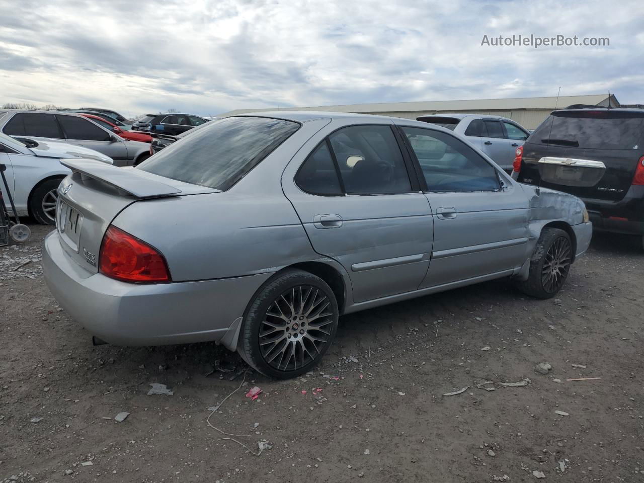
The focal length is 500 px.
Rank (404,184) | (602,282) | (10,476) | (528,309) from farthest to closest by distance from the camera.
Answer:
(602,282)
(528,309)
(404,184)
(10,476)

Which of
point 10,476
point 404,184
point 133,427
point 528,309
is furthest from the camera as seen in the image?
point 528,309

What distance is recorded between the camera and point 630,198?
20.3ft

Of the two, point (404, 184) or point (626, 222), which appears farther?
point (626, 222)

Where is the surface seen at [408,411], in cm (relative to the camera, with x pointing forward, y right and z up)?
(290, 50, -99)

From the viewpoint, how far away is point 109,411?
2.75m

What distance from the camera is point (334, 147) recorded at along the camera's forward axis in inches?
130

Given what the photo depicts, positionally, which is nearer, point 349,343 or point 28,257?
point 349,343

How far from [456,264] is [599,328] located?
1.51 metres

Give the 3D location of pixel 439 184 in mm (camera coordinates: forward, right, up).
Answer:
(3848, 904, 439)

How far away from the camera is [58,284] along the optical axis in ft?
9.47

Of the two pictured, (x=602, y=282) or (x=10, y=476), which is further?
(x=602, y=282)

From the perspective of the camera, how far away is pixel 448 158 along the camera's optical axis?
4.07 metres

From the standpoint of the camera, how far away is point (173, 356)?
3.35m

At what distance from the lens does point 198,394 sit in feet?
9.70

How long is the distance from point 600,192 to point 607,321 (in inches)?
101

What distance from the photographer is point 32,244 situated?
234 inches

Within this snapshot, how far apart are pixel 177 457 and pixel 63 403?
33.7 inches

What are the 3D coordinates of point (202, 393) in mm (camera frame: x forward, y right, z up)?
(2967, -712, -903)

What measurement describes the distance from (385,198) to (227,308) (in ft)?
4.43

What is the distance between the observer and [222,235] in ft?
8.69

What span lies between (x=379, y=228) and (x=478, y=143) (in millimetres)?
8145

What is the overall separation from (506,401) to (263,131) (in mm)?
2301
